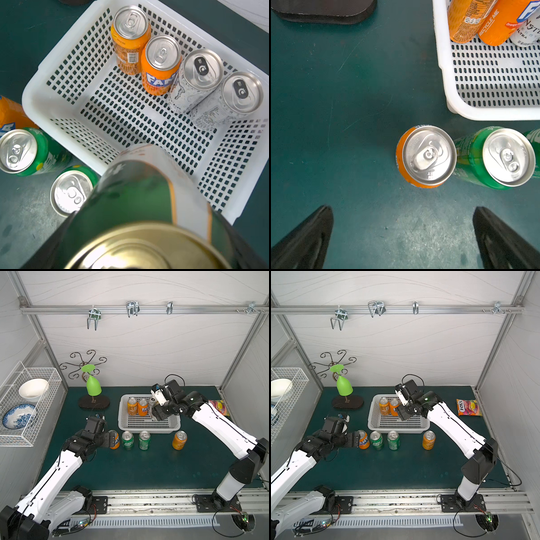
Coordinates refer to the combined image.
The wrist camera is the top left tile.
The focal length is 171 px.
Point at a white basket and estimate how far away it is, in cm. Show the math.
Location: (29, 100)
Edge pixels: (59, 40), (260, 174)
Span in the image = sqrt((260 - 59)^2 + (174 - 40)^2) = 242 px
Actual span ≈ 35.5 cm
Depth = focal length * actual span / span in the image = 171 * 35.5 / 242 = 25.1 cm
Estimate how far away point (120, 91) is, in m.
0.375
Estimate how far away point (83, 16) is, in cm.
27.7
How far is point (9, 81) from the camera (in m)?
0.366
